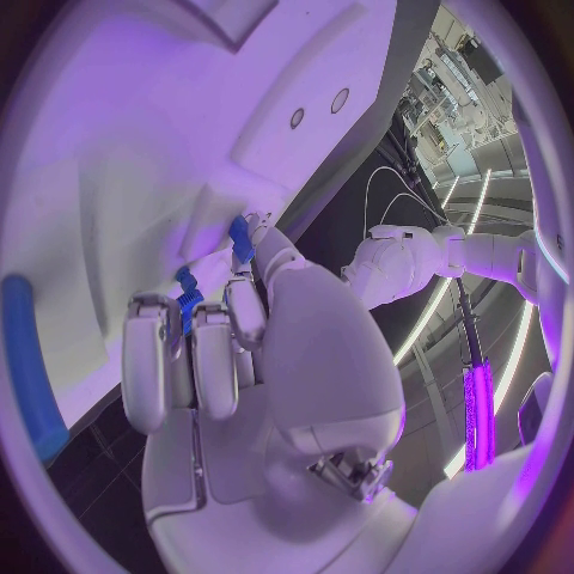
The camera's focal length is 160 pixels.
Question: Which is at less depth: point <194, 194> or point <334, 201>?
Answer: point <194, 194>

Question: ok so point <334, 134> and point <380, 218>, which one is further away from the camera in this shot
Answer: point <380, 218>

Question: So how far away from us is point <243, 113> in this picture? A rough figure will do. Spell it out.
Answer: sixty-two millimetres

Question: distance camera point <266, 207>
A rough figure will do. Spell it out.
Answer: one hundred fifty-seven millimetres

